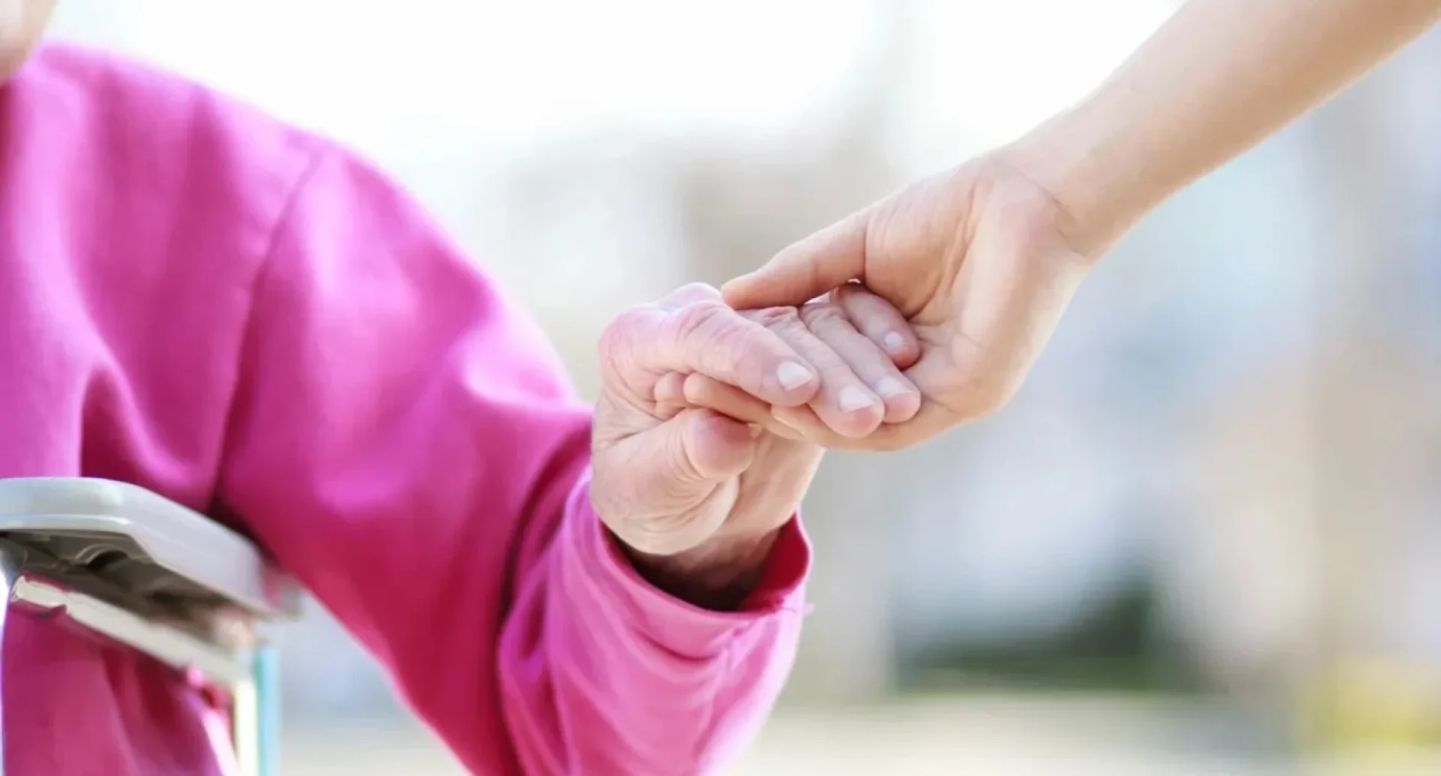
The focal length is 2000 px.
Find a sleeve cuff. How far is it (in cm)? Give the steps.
Position in the image: (667, 606)
Opposite edges: (570, 560), (800, 606)
Apparent size = √((800 − 570)² + (606 − 560)²) = 235 px
Physical size ≈ 9.5 cm
Depth = focal length × physical size ÷ apparent size = 2000 × 9.5 ÷ 235 = 80.9 cm
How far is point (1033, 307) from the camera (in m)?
0.698
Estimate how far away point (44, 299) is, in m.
0.825
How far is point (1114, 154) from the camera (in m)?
0.693
